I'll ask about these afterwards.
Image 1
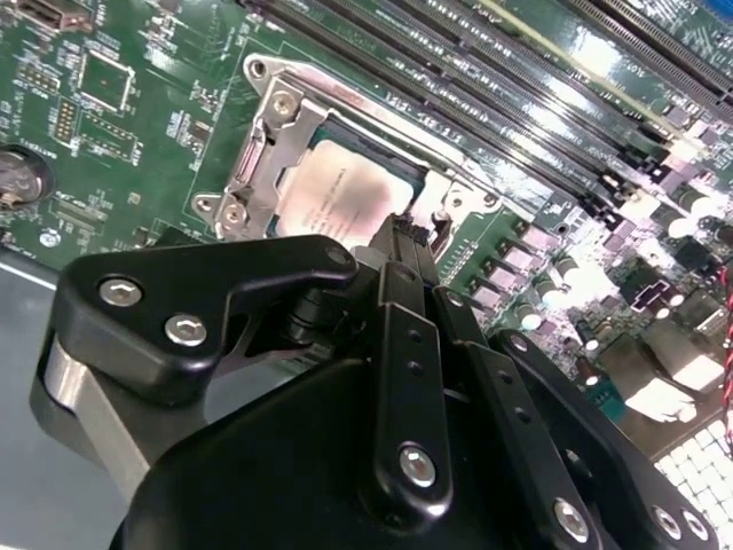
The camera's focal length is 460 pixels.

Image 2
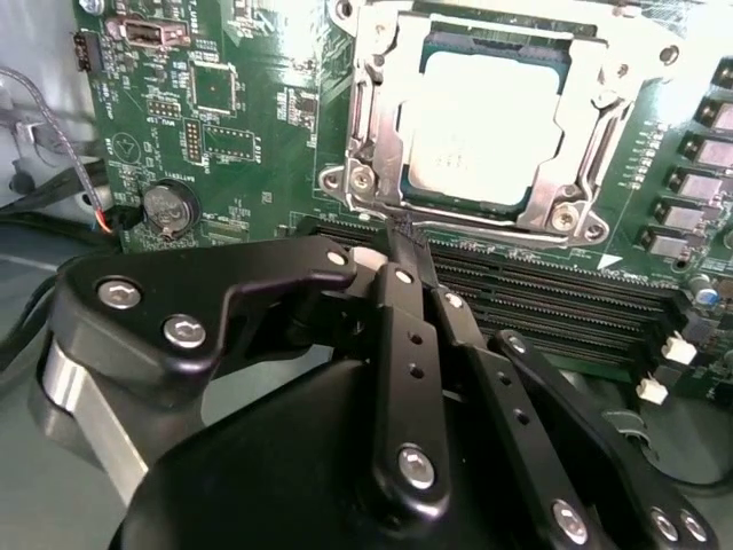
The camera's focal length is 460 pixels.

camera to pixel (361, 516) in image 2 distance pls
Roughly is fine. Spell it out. six centimetres
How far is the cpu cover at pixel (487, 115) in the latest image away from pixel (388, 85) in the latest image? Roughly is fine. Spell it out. three centimetres
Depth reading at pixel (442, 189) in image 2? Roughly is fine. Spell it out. fifteen centimetres
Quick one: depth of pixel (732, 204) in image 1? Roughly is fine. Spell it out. seventeen centimetres
